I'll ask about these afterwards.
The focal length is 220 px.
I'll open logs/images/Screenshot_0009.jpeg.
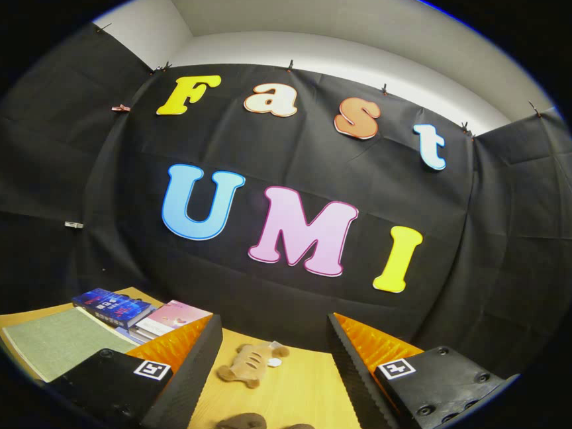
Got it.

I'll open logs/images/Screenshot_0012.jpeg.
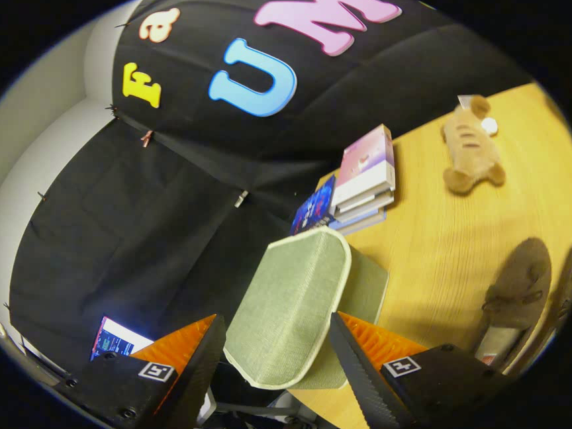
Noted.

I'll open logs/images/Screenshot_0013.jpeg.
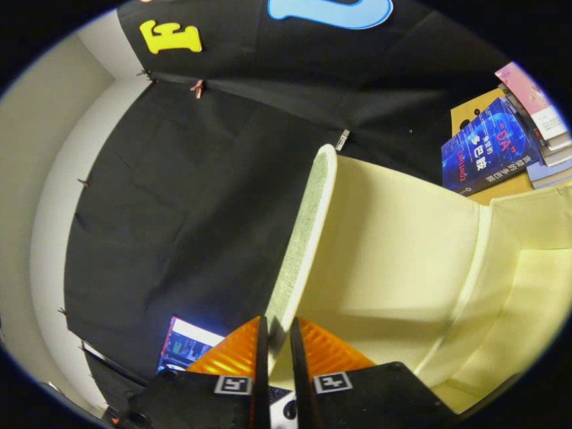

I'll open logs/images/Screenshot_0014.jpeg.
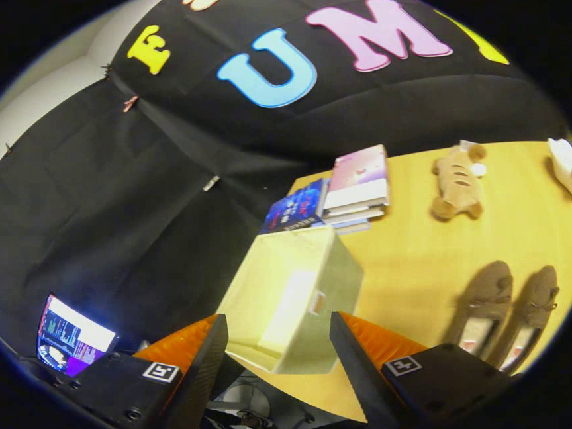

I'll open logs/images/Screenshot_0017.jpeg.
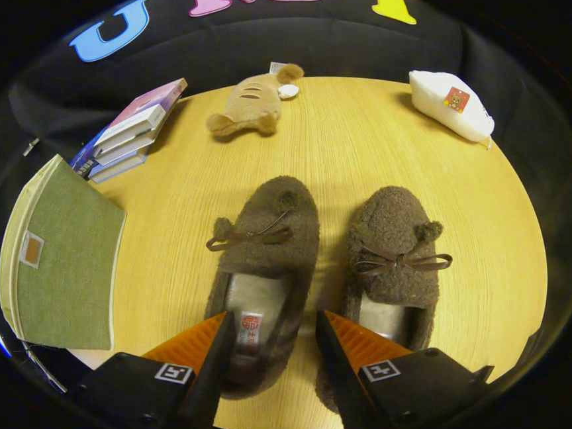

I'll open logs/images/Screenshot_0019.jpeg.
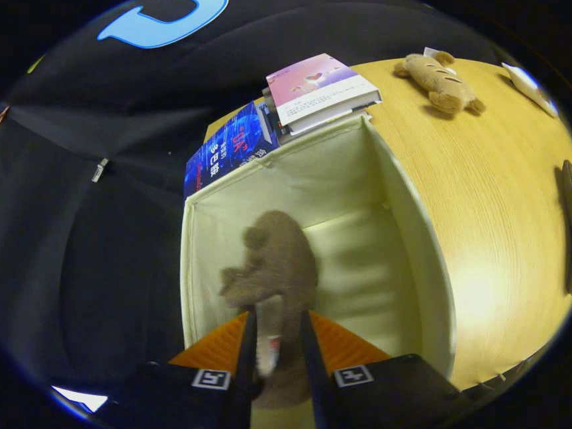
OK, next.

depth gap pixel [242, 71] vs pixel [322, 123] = 0.201 meters
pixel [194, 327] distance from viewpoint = 0.145 meters
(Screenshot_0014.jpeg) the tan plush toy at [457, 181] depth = 0.357 meters
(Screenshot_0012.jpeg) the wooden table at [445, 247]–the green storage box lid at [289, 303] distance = 0.270 meters
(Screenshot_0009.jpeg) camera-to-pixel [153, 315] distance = 0.489 meters
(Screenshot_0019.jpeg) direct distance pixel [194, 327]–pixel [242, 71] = 0.700 meters
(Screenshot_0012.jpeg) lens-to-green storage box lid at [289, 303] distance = 0.261 meters
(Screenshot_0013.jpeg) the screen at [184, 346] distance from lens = 0.566 meters
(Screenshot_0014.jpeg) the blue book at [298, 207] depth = 0.669 meters
